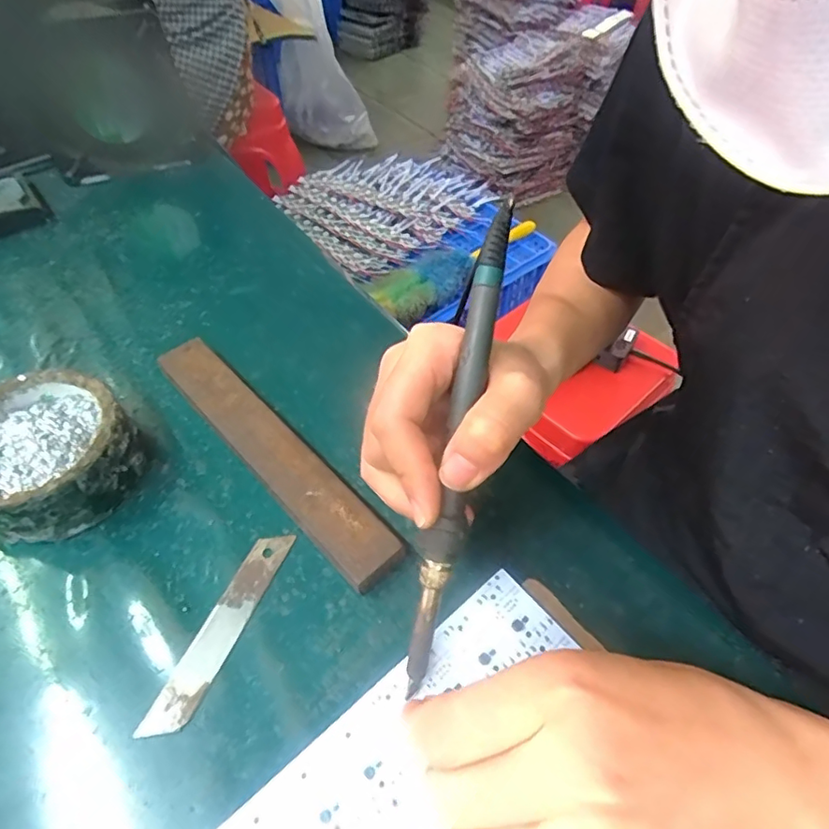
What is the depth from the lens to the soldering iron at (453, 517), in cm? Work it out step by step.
Edge pixels: (504, 201), (412, 694)
True size across the line of sight ~ 20.6 cm
Size in the image = sqrt((504 - 412)**2 + (694 - 201)**2) = 502 px
Focal length ~ 550 px
Depth = focal length * true size / size in the image = 550 * 20.6 / 502 = 22.6 cm
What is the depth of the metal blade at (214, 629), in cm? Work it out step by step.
Edge pixels: (280, 536), (156, 736)
True size across the line of sight ~ 11.1 cm
Size in the image = sqrt((280 - 156)**2 + (736 - 536)**2) = 235 px
Depth = focal length * true size / size in the image = 550 * 11.1 / 235 = 26.0 cm
